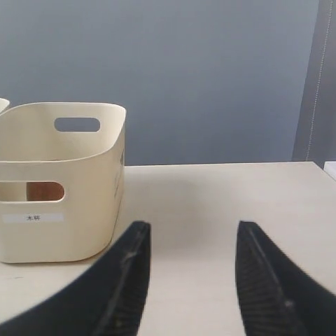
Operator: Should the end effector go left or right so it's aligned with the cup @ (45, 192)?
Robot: left
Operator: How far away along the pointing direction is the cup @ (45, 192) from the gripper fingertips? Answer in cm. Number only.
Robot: 34.7
